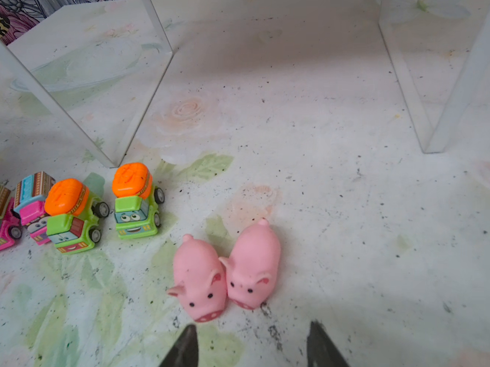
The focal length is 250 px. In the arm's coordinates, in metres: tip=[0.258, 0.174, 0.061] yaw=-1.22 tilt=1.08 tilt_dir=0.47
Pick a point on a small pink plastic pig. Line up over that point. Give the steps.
Small pink plastic pig: at (198, 289)
Going straight down, the gripper lands at: (270, 351)
Gap right in the image ~ -0.038 m
Gap up in the image ~ 0.028 m
Image right, in the arm's axes = (cos(yaw), sin(yaw)) = (cos(-1.22), sin(-1.22)) = (0.344, -0.939)
Image up, in the arm's axes = (-sin(yaw), cos(yaw)) = (0.939, 0.344)
Move = gap right * image right + gap up * image up = -0.038 * (0.344, -0.939) + 0.028 * (0.939, 0.344) = (0.013, 0.045) m
Goal = tip + move = (0.258, 0.174) + (0.013, 0.045) = (0.271, 0.219) m
Distance to move = sqrt(0.013**2 + 0.045**2) = 0.047 m
Lined up already (within 0.02 m)? 0.047 >= 0.02, so no
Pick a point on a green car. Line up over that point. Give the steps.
Green car: at (136, 211)
Going straight down, the gripper lands at: (270, 351)
Gap right in the image ~ -0.091 m
Gap up in the image ~ 0.082 m
Image right, in the arm's axes = (cos(yaw), sin(yaw)) = (cos(-1.22), sin(-1.22)) = (0.344, -0.939)
Image up, in the arm's axes = (-sin(yaw), cos(yaw)) = (0.939, 0.344)
Move = gap right * image right + gap up * image up = -0.091 * (0.344, -0.939) + 0.082 * (0.939, 0.344) = (0.046, 0.114) m
Goal = tip + move = (0.258, 0.174) + (0.046, 0.114) = (0.304, 0.288) m
Distance to move = sqrt(0.046**2 + 0.114**2) = 0.123 m
Lined up already (within 0.02 m)? 0.123 >= 0.02, so no
